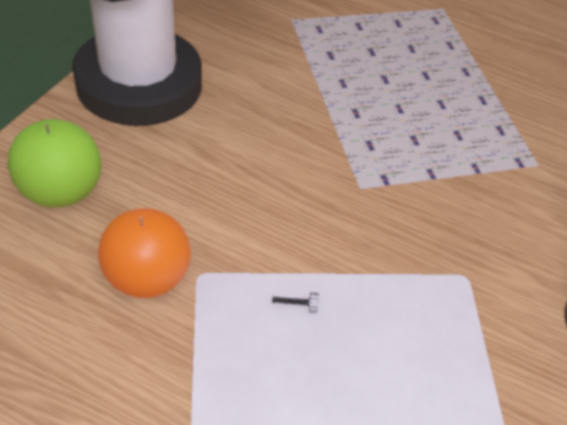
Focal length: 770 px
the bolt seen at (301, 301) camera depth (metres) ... 0.69
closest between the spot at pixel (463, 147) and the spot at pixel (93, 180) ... spot at pixel (93, 180)
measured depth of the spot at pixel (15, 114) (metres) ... 1.85
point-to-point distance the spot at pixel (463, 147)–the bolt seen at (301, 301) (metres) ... 0.29
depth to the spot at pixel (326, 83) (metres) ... 0.91
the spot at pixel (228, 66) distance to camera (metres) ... 0.92
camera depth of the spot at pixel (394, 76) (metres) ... 0.93
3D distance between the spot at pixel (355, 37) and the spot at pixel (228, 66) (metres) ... 0.17
